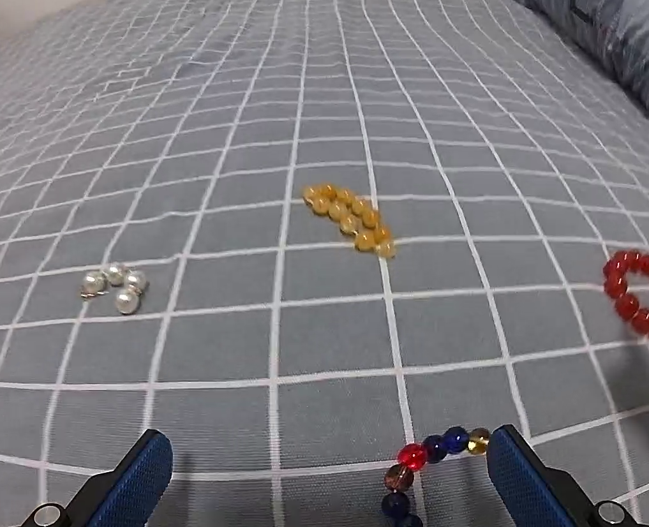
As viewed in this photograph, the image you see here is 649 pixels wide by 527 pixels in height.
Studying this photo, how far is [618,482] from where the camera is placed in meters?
0.111

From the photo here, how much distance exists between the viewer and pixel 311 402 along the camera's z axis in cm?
14.0

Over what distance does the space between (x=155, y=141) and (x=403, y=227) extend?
0.211 metres

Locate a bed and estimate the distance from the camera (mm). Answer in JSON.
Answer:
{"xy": [305, 99], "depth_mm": 329}

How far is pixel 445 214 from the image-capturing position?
0.216 m

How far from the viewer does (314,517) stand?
11.1cm

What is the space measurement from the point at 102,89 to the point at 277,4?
1.199 ft

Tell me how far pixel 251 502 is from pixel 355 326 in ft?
0.272

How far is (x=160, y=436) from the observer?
0.097m

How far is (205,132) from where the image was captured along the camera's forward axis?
0.289 meters

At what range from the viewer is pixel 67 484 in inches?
4.38

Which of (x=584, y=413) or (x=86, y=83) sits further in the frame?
(x=86, y=83)

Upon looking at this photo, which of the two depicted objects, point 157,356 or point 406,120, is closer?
point 157,356

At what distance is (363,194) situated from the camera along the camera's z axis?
0.746 feet

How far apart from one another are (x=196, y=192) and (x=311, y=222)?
0.079 metres

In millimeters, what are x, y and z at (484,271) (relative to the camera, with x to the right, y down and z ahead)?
(80, 2, 186)

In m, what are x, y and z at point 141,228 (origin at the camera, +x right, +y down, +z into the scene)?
(-0.106, -0.024, 0.212)

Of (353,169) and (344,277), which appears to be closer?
(344,277)
